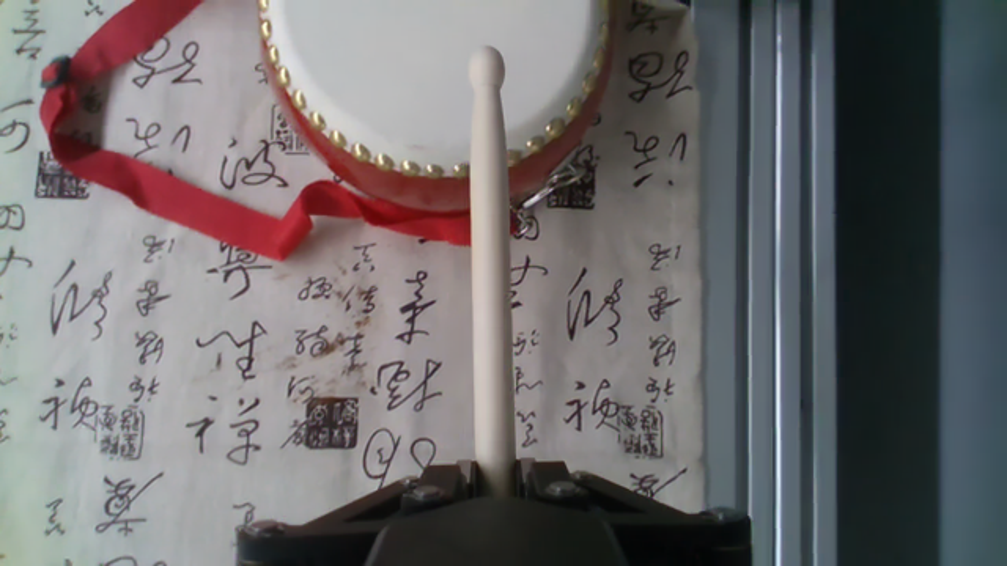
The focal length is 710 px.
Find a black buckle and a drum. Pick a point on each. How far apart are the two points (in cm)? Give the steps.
Black buckle: at (60, 62), depth ≈ 41.5 cm
Drum: at (365, 60), depth ≈ 32.5 cm
Gap in the image plane ≈ 19.7 cm
Depth gap = 41.5 - 32.5 = 9.0 cm
Total distance = √(gap in the image plane² + depth gap²) = √(19.7² + 9.0²) = 21.7 cm
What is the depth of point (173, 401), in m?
0.42
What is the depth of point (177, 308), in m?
0.42
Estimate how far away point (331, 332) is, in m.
0.43
